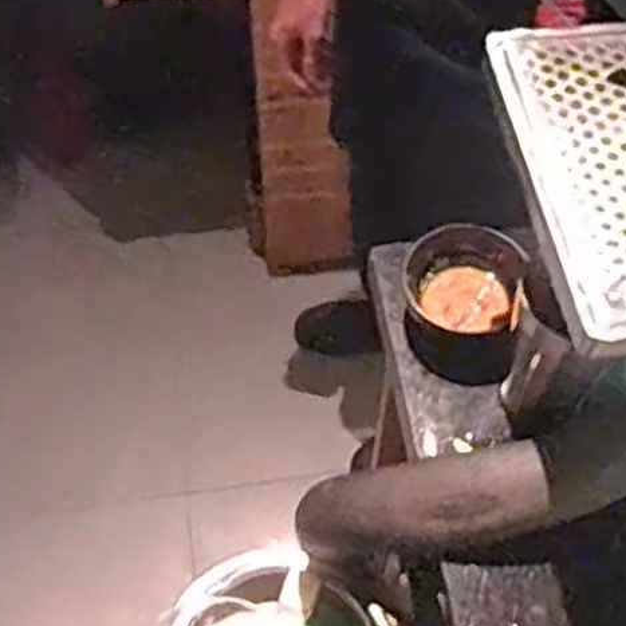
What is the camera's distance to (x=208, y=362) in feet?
5.558

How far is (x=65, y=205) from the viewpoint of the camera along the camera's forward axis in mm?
1806

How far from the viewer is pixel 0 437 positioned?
1.647 meters

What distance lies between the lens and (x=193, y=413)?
1658 millimetres

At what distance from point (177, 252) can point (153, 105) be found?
0.904 feet

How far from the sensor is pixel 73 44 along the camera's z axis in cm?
176.0

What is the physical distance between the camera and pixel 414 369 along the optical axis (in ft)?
2.730

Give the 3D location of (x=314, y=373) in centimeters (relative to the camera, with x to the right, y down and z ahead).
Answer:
(0.2, 10.4, 165.5)

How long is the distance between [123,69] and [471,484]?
1.290 metres

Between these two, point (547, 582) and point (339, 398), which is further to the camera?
point (339, 398)

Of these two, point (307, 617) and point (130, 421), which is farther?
point (130, 421)

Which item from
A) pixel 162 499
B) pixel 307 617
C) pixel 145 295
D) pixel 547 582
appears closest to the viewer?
pixel 547 582

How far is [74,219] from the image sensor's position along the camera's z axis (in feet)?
5.922

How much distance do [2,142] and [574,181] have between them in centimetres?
138.2

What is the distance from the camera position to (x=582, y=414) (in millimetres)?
742

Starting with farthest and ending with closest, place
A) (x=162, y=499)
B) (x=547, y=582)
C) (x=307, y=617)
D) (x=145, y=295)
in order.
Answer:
(x=145, y=295)
(x=162, y=499)
(x=307, y=617)
(x=547, y=582)

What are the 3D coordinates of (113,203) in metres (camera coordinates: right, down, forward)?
(-0.368, -0.202, 1.804)

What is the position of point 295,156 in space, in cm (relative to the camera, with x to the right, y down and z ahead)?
(-2.8, -25.5, 159.0)

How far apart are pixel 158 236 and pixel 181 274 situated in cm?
9.0

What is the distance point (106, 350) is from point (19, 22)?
596 millimetres

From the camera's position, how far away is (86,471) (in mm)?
1610

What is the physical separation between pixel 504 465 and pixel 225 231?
3.733ft

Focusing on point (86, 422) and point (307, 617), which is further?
point (86, 422)
